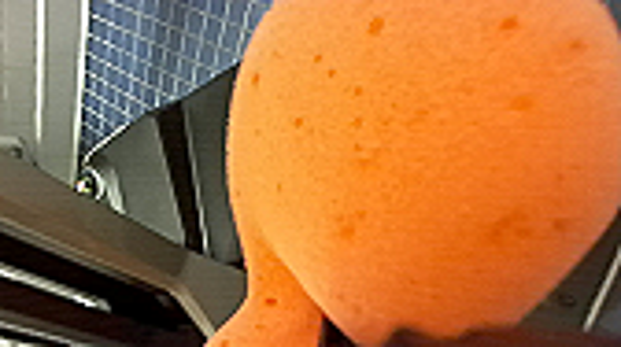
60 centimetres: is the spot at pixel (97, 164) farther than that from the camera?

no

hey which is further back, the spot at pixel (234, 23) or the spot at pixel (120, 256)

the spot at pixel (234, 23)

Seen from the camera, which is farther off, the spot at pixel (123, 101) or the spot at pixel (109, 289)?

the spot at pixel (123, 101)

